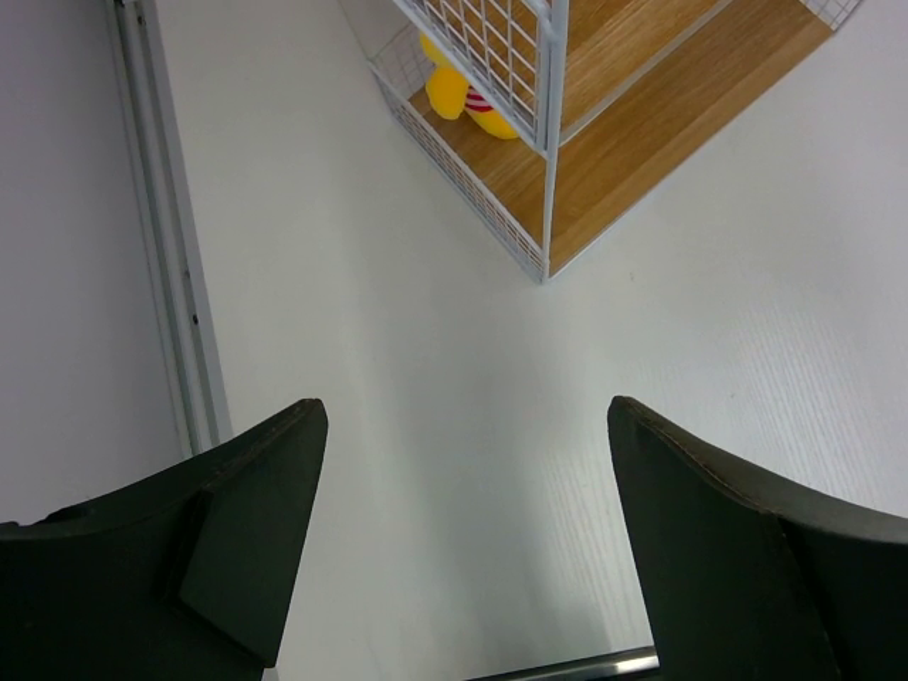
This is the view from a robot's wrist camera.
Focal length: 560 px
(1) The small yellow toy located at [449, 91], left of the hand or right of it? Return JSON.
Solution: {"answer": "left"}
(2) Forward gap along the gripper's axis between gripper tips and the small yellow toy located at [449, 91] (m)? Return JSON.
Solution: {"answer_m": 0.290}
